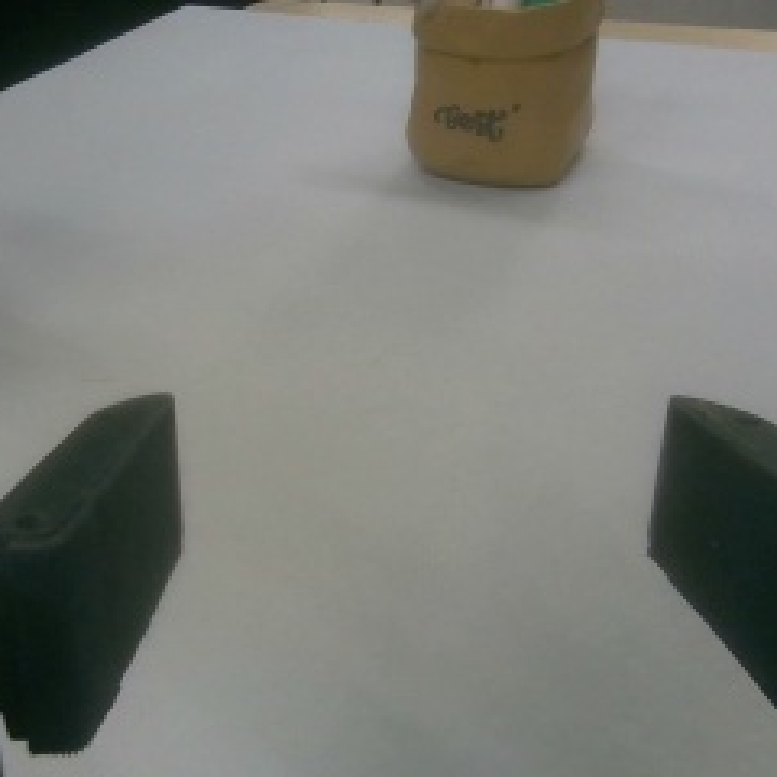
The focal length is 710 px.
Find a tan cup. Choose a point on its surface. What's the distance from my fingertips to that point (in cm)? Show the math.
Where the fingertips would meet: at (407, 430), depth ~ 11.2 cm
Tan cup: at (503, 111), depth ~ 29.1 cm
Ahead = object depth - fingertip depth = 29.1 - 11.2 = 17.9 cm
Right of the fingertips ~ 5.4 cm
Down from the fingertips ~ -12.1 cm
Straight-line distance = sqrt(ahead**2 + right**2 + down**2) = sqrt(17.9**2 + 5.4**2 + (-12.1)**2) = 22.3 cm
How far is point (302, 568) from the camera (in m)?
0.188
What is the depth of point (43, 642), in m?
0.065
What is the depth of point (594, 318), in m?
0.246
